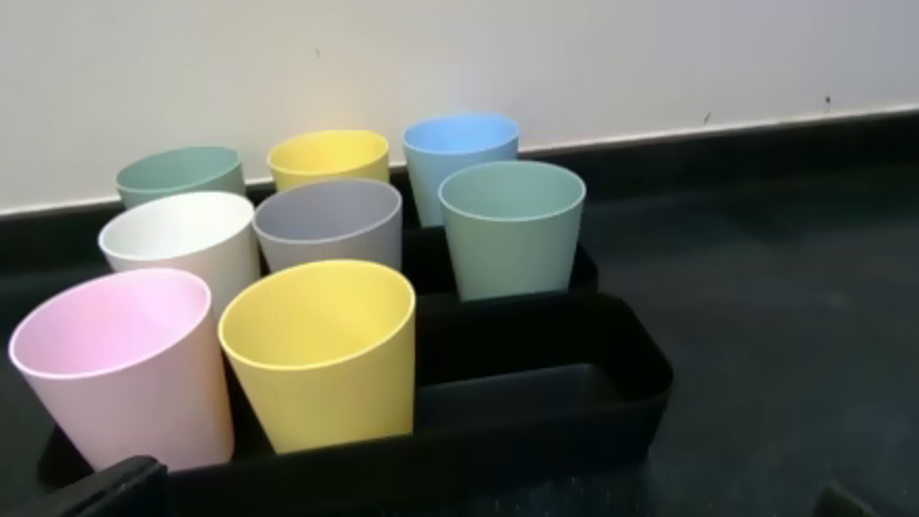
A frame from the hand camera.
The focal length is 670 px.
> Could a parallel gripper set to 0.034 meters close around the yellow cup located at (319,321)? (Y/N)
N
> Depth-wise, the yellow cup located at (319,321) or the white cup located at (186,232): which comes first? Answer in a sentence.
In this photo, of the yellow cup located at (319,321) and the white cup located at (186,232), the one closer to the camera is the yellow cup.
